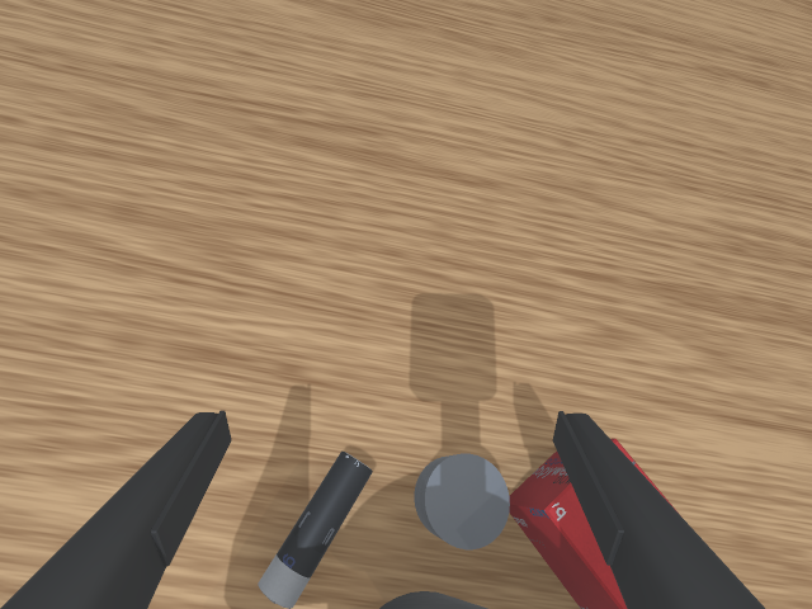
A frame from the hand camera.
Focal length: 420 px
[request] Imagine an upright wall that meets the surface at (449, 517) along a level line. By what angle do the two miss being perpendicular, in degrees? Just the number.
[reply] 0
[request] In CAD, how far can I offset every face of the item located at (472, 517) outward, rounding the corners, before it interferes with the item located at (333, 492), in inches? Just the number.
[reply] 0.7
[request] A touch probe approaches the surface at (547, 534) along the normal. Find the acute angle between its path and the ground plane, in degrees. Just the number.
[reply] 0
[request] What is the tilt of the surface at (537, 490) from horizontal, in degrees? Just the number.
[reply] 90
